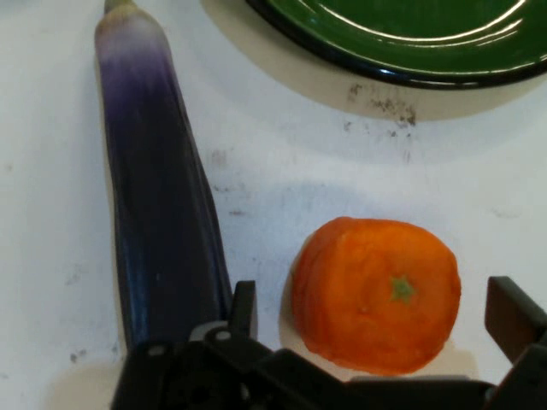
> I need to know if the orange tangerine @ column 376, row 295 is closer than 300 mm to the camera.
Yes
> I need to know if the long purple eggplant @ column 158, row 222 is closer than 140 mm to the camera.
No
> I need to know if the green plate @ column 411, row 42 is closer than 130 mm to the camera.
No
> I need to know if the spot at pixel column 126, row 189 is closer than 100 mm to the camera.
No
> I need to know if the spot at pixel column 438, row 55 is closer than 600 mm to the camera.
Yes
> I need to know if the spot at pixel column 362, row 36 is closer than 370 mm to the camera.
Yes
